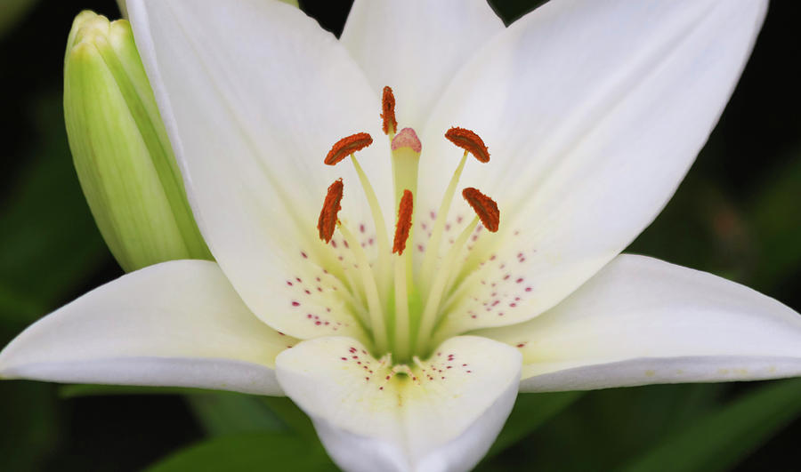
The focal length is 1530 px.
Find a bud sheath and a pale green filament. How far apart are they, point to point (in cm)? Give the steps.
Bud sheath: pixel (125, 148), depth ≈ 33.1 cm
Pale green filament: pixel (440, 229), depth ≈ 34.9 cm
Gap in the image plane ≈ 7.1 cm
Depth gap = 34.9 - 33.1 = 1.8 cm
Total distance = √(gap in the image plane² + depth gap²) = √(7.1² + 1.8²) = 7.3 cm
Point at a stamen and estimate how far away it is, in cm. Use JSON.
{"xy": [440, 287], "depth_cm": 34.4}
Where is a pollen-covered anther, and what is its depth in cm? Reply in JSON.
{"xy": [403, 222], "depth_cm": 33.3}
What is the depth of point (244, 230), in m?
0.336
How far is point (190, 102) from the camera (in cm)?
33.5
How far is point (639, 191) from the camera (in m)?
0.346
